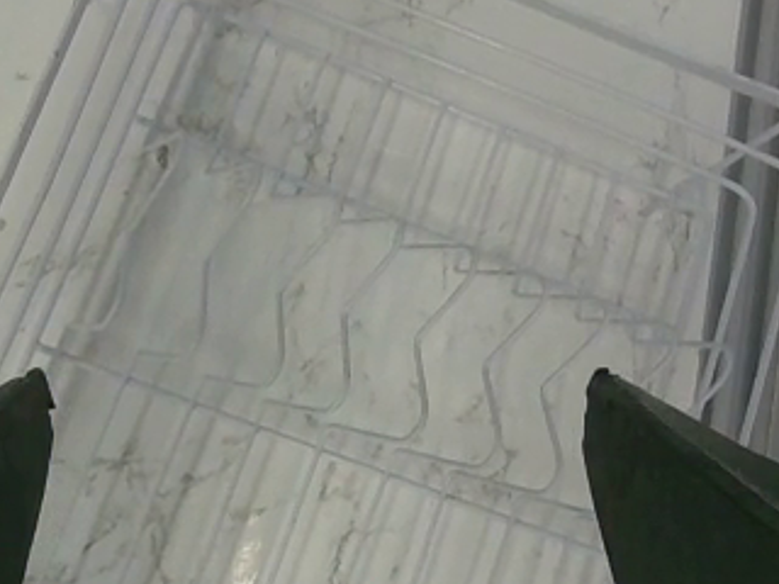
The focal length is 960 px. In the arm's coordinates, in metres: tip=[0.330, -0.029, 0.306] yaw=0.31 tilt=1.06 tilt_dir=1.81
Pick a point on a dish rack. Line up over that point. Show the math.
Dish rack: pixel (339, 208)
Spot straight below the gripper: (242, 440)
Offset right in the image ≈ 0.045 m
Offset up in the image ≈ 0.110 m
Image right, in the arm's axes = (cos(yaw), sin(yaw)) = (cos(0.31), sin(0.31)) = (0.952, 0.305)
Image up, in the arm's axes = (-sin(yaw), cos(yaw)) = (-0.305, 0.952)
Move = offset right * image right + offset up * image up = 0.045 * (0.952, 0.305) + 0.110 * (-0.305, 0.952) = (0.009, 0.118) m
Target = tip + move = (0.330, -0.029) + (0.009, 0.118) = (0.339, 0.089) m
Length of the move = sqrt(0.009^2 + 0.118^2) = 0.118 m
Lined up before moving (within 0.02 m)? 0.118 >= 0.02, so no
